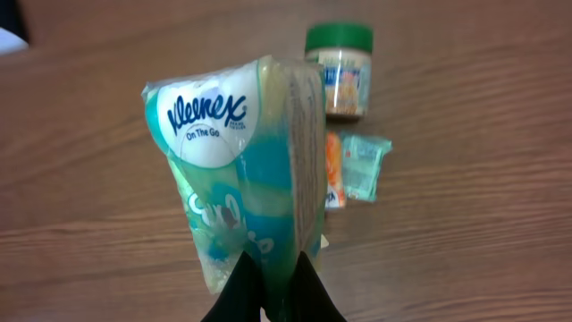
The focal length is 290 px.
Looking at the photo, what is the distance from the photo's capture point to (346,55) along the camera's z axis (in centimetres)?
26.0

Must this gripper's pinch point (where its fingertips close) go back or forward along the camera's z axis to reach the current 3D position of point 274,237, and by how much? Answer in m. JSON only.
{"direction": "back", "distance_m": 0.019}

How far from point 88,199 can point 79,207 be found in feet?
0.061

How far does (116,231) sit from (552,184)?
1.717 ft

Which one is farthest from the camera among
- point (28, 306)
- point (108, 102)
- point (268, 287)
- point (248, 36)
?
point (28, 306)

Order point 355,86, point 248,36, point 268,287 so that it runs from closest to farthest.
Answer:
point 268,287
point 355,86
point 248,36

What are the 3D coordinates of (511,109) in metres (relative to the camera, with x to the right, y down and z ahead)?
(0.249, -0.055, 0.314)

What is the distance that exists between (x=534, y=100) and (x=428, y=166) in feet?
0.427

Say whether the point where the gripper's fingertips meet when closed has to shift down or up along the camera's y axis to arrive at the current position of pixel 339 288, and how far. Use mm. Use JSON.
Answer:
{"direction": "down", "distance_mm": 124}

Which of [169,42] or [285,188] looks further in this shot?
[169,42]

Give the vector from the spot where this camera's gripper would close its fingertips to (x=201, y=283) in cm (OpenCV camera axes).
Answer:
(-10.6, 12.4, 27.8)

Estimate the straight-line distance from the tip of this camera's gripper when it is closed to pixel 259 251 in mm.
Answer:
22

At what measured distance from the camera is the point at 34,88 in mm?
360

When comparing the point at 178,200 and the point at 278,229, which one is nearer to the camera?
the point at 278,229

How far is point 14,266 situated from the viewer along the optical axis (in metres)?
0.395

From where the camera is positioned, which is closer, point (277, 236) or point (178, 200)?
point (277, 236)

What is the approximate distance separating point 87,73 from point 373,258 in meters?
0.414

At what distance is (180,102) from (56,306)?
1.580 feet

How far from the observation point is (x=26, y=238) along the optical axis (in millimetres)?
387

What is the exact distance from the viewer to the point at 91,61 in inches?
13.74

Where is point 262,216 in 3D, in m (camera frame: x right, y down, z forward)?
(-0.005, 0.014, 0.074)

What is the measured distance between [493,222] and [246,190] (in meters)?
0.366

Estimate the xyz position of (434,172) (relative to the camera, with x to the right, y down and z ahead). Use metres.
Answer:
(0.173, 0.014, 0.330)

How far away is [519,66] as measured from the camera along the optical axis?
1.011ft

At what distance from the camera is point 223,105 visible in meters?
0.069

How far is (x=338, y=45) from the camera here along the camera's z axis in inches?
10.24

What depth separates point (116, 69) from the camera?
0.348 metres
